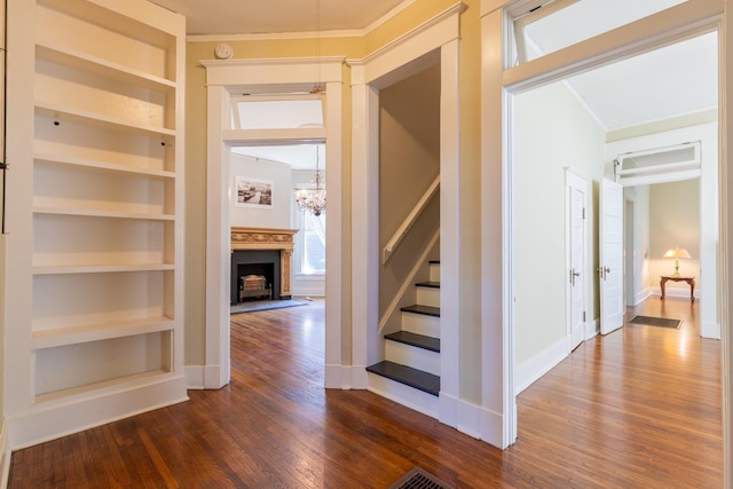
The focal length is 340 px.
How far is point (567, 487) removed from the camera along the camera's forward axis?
164 cm

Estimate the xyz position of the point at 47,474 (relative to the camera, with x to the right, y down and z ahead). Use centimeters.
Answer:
(-160, 115, 171)

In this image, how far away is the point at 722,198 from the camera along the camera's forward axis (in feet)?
4.47

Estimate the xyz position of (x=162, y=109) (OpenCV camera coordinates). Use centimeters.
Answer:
(-159, -105, 265)

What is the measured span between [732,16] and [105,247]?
3.54m

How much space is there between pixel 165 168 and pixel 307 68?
1.38 metres

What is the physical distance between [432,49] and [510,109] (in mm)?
725

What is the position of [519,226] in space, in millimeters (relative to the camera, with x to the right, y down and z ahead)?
(1300, -156, 2904)

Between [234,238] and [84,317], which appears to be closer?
[84,317]

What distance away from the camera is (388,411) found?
2.38 m

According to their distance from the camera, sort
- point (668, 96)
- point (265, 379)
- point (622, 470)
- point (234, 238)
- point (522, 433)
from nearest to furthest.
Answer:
point (622, 470) → point (522, 433) → point (265, 379) → point (668, 96) → point (234, 238)

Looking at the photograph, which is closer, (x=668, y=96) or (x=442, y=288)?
(x=442, y=288)

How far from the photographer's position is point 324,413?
2342 mm

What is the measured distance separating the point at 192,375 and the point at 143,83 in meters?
2.25

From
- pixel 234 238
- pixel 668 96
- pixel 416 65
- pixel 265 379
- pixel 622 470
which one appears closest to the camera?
pixel 622 470

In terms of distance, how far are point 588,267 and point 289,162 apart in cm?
604

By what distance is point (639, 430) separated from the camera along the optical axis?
216 centimetres

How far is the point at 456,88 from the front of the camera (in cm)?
217

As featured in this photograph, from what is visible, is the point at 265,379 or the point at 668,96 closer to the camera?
the point at 265,379

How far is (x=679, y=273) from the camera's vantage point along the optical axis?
761 cm

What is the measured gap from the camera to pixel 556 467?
1.78 meters

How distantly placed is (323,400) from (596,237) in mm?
4259

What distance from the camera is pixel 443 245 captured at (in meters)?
2.24
